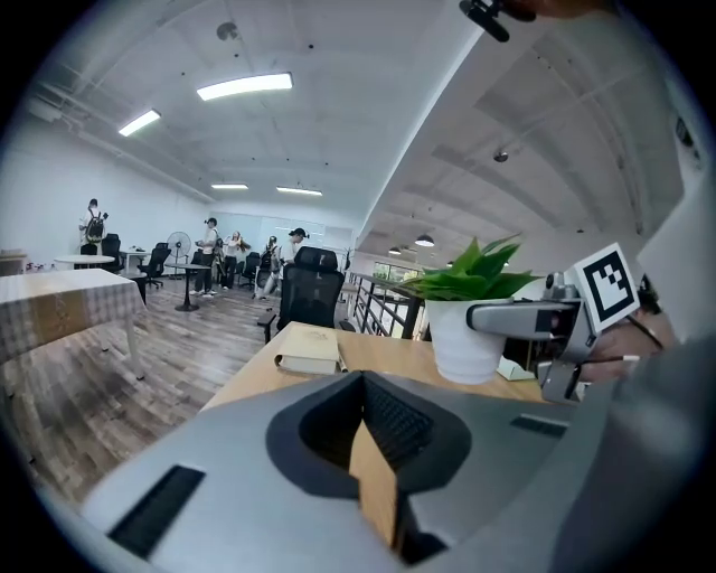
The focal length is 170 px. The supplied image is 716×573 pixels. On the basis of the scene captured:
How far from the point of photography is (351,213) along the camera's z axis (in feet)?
17.01

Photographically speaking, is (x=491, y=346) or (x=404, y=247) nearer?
(x=491, y=346)

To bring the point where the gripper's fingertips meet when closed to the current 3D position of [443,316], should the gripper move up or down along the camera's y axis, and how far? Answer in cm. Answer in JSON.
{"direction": "up", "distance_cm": 2.3}

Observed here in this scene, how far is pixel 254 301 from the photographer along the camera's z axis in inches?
135.93

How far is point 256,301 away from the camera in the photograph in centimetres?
348.5

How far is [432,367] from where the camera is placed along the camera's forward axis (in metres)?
0.53

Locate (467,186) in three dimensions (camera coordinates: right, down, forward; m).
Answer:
(2.652, -2.460, 3.295)

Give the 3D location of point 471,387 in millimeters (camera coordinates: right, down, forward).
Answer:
(349, 308, 413)

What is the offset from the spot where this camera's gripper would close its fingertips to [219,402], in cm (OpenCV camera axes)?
(-26.8, 16.4, 11.7)

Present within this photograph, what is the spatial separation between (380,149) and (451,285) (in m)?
4.05

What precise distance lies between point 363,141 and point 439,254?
5.82 metres

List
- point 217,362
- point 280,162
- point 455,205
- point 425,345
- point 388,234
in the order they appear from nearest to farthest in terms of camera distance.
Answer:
point 425,345 < point 217,362 < point 280,162 < point 455,205 < point 388,234

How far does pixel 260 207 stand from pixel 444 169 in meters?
5.28

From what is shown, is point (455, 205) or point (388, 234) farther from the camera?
point (388, 234)

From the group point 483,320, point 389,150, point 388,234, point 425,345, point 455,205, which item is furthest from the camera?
point 388,234

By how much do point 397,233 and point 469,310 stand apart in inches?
282.99

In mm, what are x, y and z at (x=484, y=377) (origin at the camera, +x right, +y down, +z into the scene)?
(136, 96, 142)

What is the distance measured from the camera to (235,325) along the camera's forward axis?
6.970 ft

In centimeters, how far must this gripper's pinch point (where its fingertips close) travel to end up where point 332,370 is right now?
34.3

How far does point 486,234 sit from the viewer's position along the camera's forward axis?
5.17 meters

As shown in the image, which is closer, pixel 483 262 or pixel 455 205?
pixel 483 262

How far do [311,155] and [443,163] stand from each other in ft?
9.94

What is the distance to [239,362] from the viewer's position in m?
1.39

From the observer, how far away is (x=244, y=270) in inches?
186.64

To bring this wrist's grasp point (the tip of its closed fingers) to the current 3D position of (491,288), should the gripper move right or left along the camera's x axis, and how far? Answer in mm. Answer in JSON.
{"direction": "right", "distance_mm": 131}

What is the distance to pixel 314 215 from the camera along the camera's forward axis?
5029 millimetres

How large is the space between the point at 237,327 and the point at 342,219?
14.279 feet
